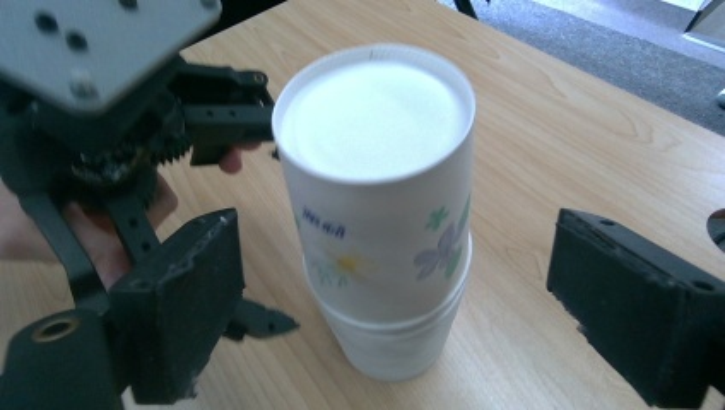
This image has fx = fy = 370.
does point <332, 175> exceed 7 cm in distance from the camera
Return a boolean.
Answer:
true
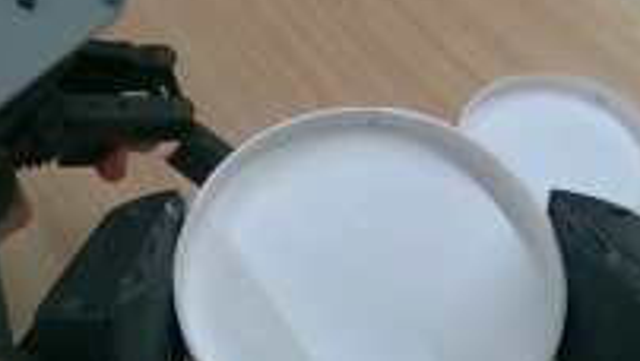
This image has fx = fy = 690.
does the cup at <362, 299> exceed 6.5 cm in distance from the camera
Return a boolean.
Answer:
true
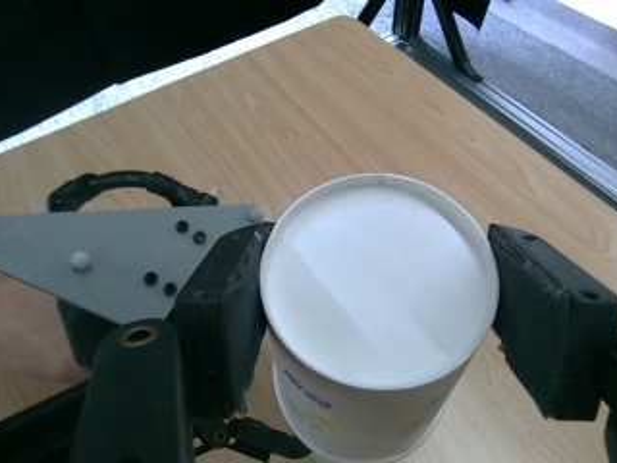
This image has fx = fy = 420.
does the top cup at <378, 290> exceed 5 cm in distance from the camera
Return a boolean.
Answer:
true
